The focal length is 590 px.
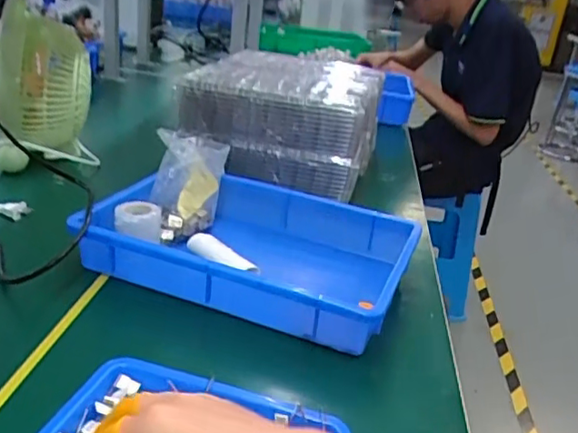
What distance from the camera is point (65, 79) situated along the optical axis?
3.014 feet

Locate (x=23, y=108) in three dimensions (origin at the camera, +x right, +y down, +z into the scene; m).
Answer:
(-0.402, -0.163, 0.893)

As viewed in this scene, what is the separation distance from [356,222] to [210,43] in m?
1.36

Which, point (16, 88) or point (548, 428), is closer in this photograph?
point (16, 88)

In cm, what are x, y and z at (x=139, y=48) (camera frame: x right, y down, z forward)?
(-46.1, -51.7, 182.1)

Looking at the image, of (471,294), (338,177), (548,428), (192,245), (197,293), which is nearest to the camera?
(197,293)

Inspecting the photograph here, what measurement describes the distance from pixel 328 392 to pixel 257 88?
1.678 ft

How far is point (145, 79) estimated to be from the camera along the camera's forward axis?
5.942ft

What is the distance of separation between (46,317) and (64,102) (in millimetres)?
383

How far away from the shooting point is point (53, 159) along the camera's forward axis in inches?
37.07

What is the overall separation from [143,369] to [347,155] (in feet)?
1.68

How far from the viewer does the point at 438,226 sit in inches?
87.18

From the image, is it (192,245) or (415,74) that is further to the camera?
(415,74)

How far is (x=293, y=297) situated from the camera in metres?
0.57

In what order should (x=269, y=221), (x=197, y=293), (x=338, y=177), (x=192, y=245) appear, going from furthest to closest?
(x=338, y=177) > (x=269, y=221) > (x=192, y=245) > (x=197, y=293)

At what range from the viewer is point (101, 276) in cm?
66.7

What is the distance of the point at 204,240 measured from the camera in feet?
2.42

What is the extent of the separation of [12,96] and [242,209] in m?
0.40

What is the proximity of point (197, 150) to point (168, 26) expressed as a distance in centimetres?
150.3

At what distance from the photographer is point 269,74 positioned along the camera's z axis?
39.41 inches

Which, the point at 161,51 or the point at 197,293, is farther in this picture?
the point at 161,51

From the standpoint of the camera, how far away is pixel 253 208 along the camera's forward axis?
0.82m

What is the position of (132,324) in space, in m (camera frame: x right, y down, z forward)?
(-0.164, 0.112, 0.617)
